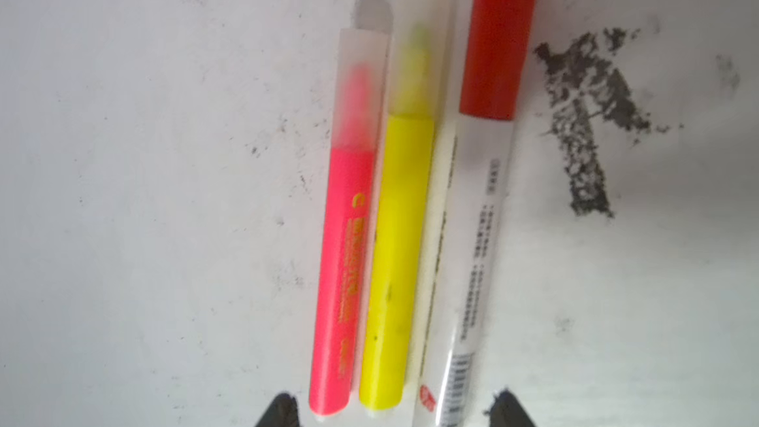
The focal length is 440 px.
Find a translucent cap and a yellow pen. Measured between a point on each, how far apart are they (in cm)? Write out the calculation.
Translucent cap: pixel (363, 45), depth ≈ 14.0 cm
Yellow pen: pixel (419, 36), depth ≈ 13.2 cm
Gap in the image plane ≈ 1.7 cm
Depth gap = 14.0 - 13.2 = 0.8 cm
Straight-line distance = sqrt(gap in the image plane^2 + depth gap^2) = sqrt(1.7^2 + 0.8^2) = 1.9 cm
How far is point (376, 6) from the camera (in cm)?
14.5
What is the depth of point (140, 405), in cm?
24.8
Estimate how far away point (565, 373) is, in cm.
13.2
